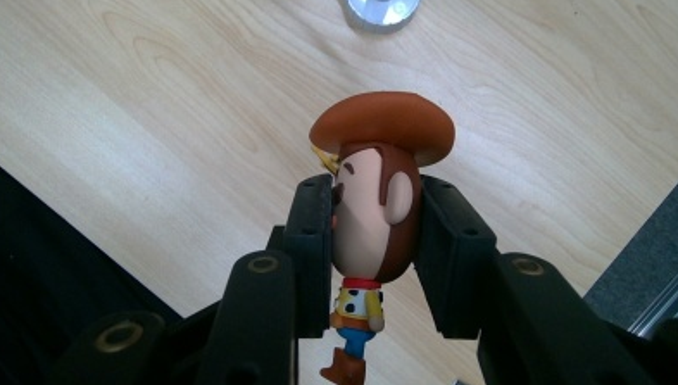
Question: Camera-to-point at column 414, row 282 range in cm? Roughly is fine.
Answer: 30

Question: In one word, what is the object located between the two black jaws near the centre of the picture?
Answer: Figurine

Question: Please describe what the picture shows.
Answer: A black two-jawed gripper is positioned around the large head of a toy cowboy figurine above a light wood-grain surface, with part of a round, shiny object visible at the top.

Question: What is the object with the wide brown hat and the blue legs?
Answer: A toy cowboy figurine

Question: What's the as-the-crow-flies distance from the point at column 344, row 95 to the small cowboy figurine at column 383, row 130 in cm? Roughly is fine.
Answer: 21

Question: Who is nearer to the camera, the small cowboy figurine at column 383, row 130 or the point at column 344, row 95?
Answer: small cowboy figurine at column 383, row 130

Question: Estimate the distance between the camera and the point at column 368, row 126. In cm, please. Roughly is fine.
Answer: 9

